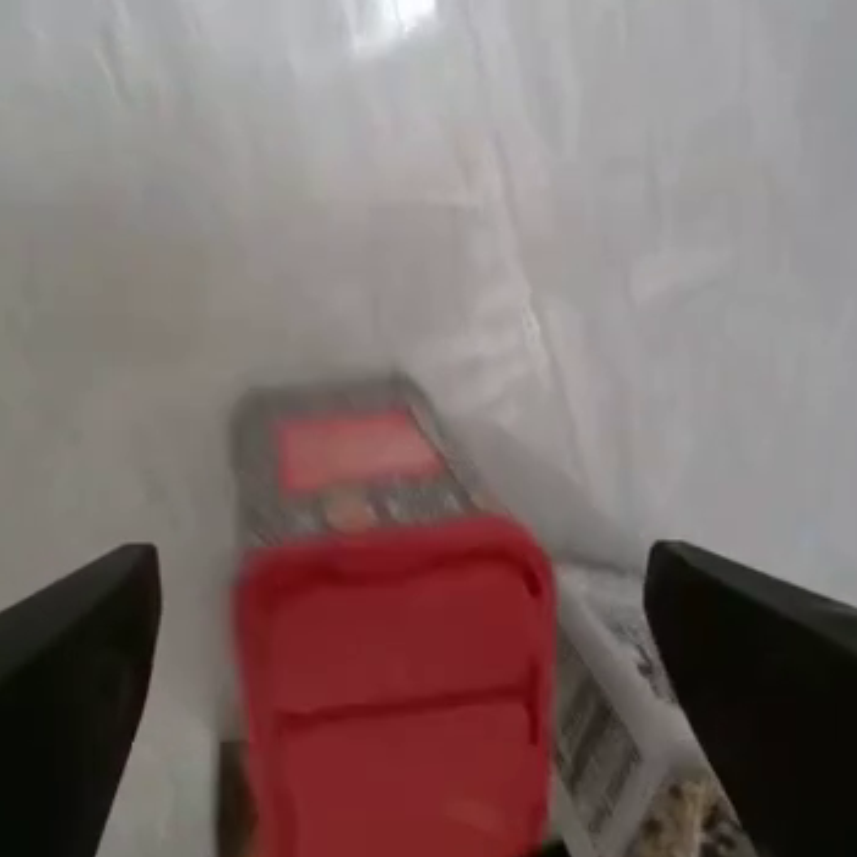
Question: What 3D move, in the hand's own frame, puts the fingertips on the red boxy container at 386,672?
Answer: 0.4 centimeters to the left, 0.8 centimeters down and 0.9 centimeters back

